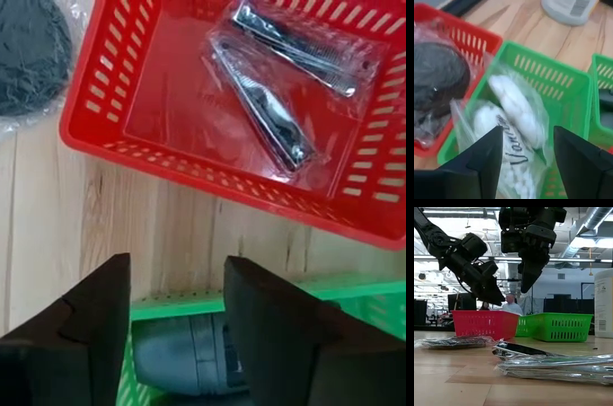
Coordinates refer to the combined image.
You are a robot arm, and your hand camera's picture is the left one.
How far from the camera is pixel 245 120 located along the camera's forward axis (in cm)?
20.7

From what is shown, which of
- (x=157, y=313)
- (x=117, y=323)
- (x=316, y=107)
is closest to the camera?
(x=117, y=323)

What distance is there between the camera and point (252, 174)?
20.7cm

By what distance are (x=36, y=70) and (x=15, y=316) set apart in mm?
151

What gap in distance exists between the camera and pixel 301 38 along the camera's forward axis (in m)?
0.198

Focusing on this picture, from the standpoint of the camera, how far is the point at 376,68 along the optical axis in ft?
0.670

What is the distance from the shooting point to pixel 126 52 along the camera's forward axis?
181 mm

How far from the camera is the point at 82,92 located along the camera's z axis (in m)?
0.154

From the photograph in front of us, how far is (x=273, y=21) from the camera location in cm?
19.3

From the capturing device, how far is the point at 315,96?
20.5cm

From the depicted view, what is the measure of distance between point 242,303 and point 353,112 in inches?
6.01

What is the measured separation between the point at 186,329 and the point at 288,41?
6.07 inches

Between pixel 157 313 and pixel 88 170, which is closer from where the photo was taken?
pixel 157 313

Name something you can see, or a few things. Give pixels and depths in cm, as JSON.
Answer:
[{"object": "red basket", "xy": [234, 193], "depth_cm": 15.7}]

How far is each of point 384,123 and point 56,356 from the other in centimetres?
19.3

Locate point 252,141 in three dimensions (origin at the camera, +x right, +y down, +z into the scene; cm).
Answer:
(2.6, -3.4, 20.7)

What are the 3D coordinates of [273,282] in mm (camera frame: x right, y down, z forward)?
(16, 18, 87)

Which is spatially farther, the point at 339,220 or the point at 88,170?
the point at 88,170
